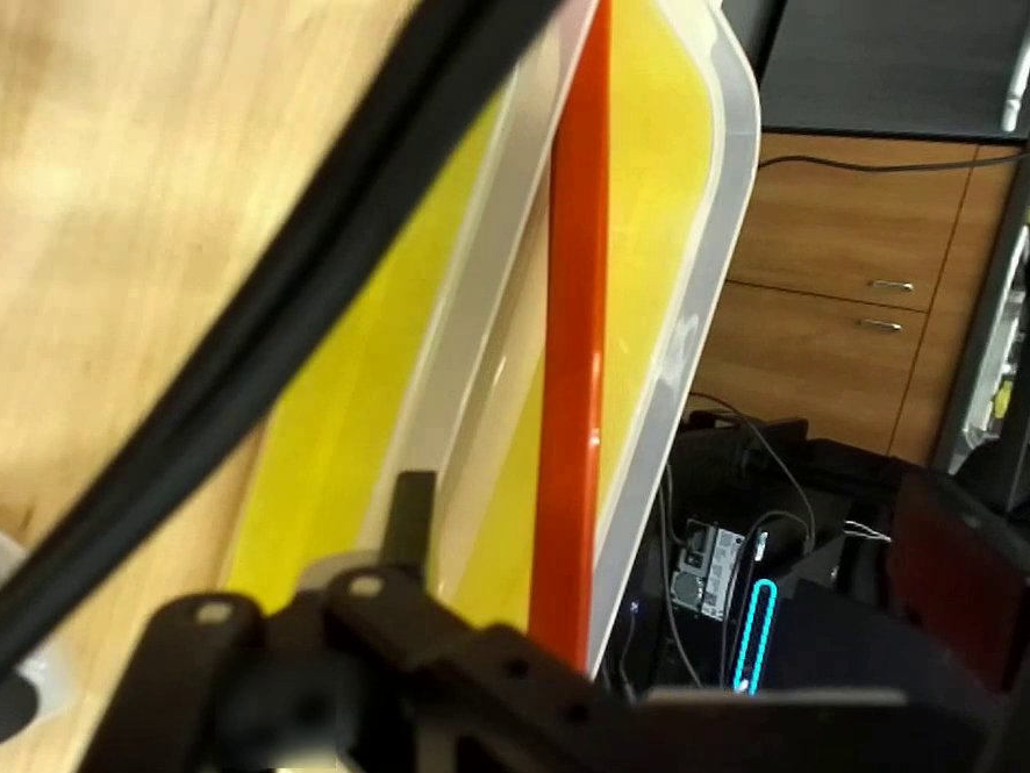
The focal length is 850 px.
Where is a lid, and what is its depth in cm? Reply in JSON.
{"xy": [571, 372], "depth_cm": 18.2}
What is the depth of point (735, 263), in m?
2.658
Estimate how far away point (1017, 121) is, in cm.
220.9
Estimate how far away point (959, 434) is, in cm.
223.7
